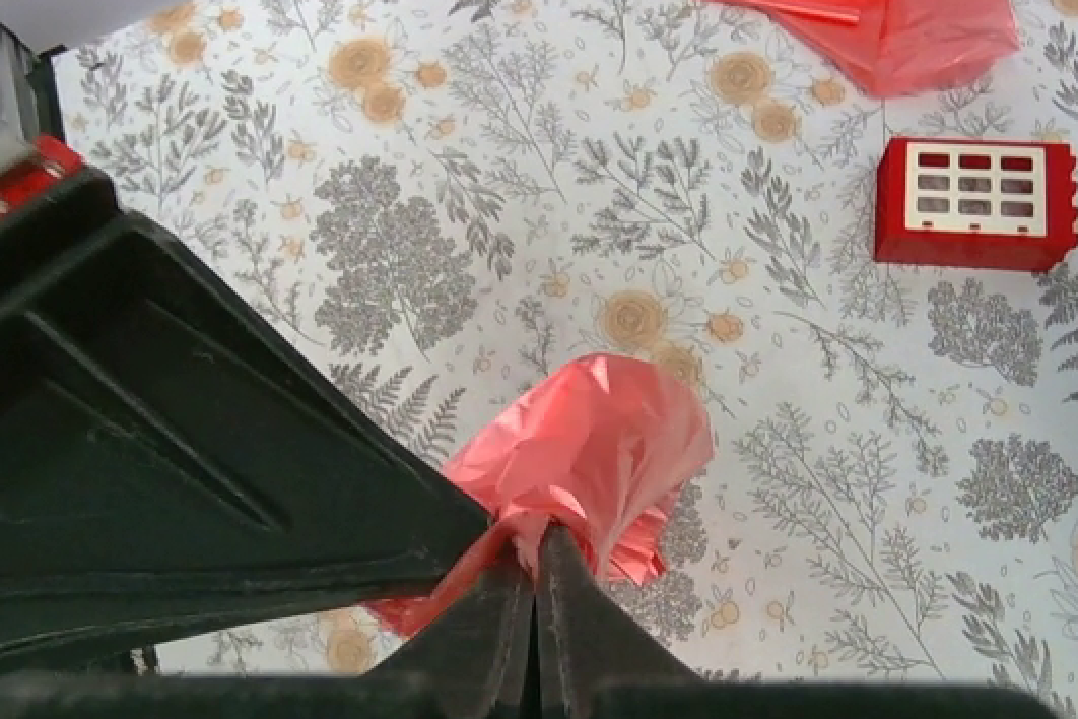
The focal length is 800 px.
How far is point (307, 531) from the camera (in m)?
0.126
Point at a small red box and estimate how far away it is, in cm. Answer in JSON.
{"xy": [961, 204], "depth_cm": 43.7}
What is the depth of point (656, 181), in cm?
50.5
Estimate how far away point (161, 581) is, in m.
0.114
